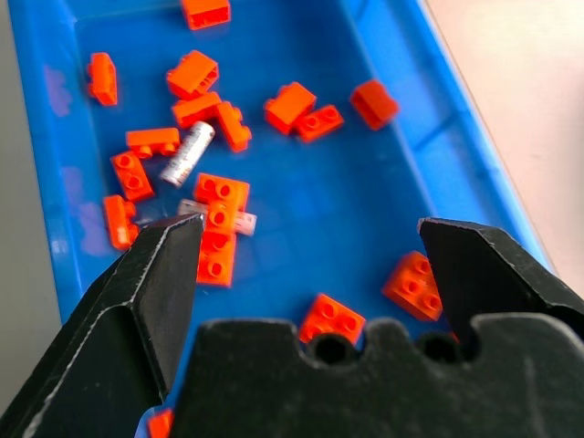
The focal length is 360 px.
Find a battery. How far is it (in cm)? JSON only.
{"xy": [175, 173], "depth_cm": 22.2}
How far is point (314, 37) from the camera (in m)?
0.278
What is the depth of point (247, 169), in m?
0.242
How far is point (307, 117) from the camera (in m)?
0.246
